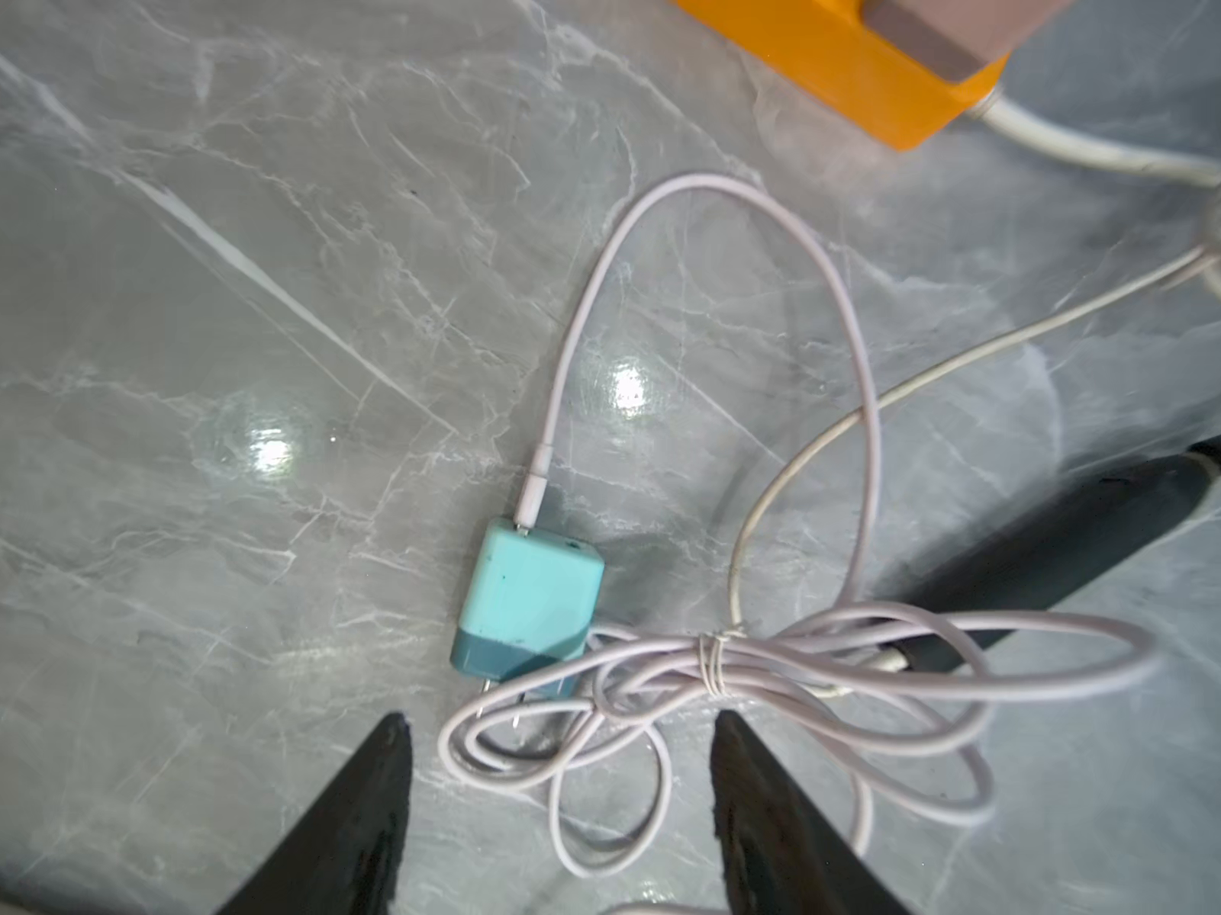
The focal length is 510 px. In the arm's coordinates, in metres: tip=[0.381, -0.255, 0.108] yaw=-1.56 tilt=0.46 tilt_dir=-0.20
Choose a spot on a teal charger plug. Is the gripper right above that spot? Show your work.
Teal charger plug: at (528, 590)
Spot straight below the gripper: (542, 614)
Offset right in the picture ≈ -0.005 m
Offset up in the picture ≈ 0.007 m
Picture right, in the arm's axes = (cos(yaw), sin(yaw)) = (cos(-1.56), sin(-1.56)) = (0.011, -1.000)
Picture up, in the arm's axes = (-sin(yaw), cos(yaw)) = (1.000, 0.011)
Move = offset right × picture right + offset up × picture up = -0.005 × (0.011, -1.000) + 0.007 × (1.000, 0.011) = (0.007, 0.005) m
Target = tip + move = (0.381, -0.255) + (0.007, 0.005) = (0.388, -0.250) m
Length of the move = √(0.007² + 0.005²) = 0.009 m
Lined up (within 0.02 m)? 0.009 < 0.02, so yes
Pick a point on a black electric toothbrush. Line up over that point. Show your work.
Black electric toothbrush: at (1085, 546)
Spot straight below the gripper: (542, 614)
Offset right in the picture ≈ 0.203 m
Offset up in the picture ≈ 0.015 m
Picture right, in the arm's axes = (cos(yaw), sin(yaw)) = (cos(-1.56), sin(-1.56)) = (0.011, -1.000)
Picture up, in the arm's axes = (-sin(yaw), cos(yaw)) = (1.000, 0.011)
Move = offset right × picture right + offset up × picture up = 0.203 × (0.011, -1.000) + 0.015 × (1.000, 0.011) = (0.017, -0.203) m
Target = tip + move = (0.381, -0.255) + (0.017, -0.203) = (0.398, -0.458) m
Length of the move = √(0.017² + (-0.203)²) = 0.204 m
Already lined up (within 0.02 m)? 0.204 ≥ 0.02, so no
